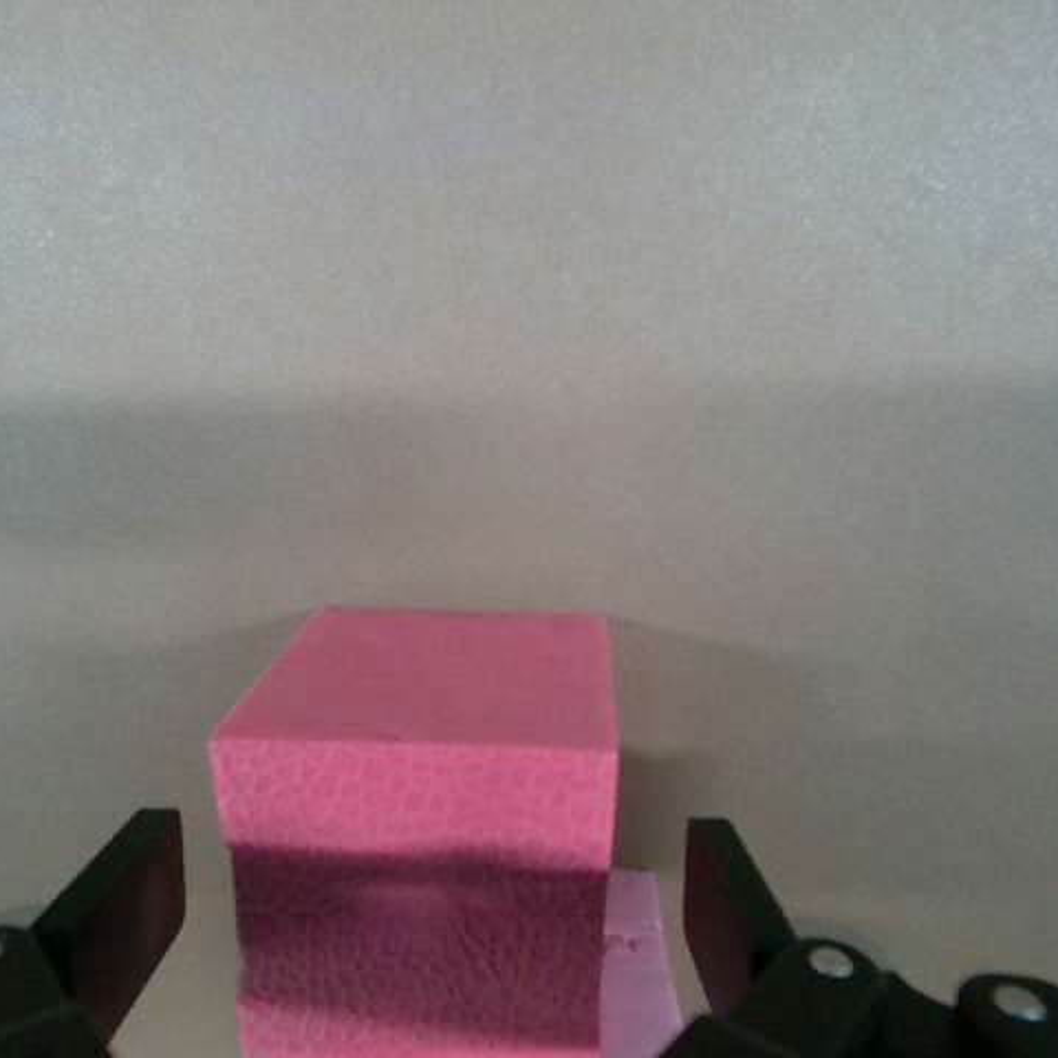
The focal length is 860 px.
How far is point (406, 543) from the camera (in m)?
0.176
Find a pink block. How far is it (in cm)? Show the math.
Location: (417, 761)
Edges: (225, 833), (611, 833)
Span in the image = 611 - 225 = 386 px
Real span ≈ 5.8 cm
Depth = focal length * real span / span in the image = 860 * 5.8 / 386 = 12.9 cm
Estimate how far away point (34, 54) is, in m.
0.157
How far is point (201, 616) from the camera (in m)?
0.184
